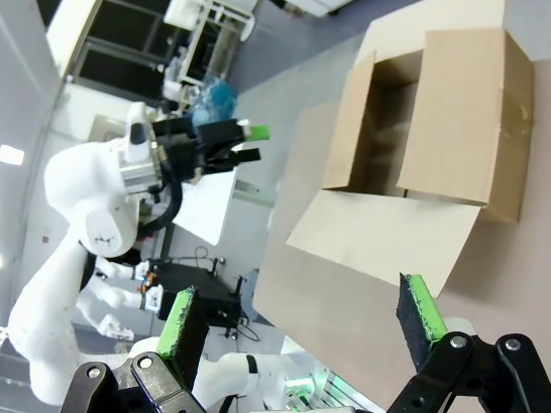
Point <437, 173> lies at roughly 42 cm from the camera.
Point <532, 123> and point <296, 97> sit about 259 cm from each other.
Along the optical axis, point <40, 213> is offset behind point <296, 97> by 151 cm.
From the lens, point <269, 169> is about 299 cm away.
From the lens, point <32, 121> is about 371 cm away.
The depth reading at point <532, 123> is 42 cm.
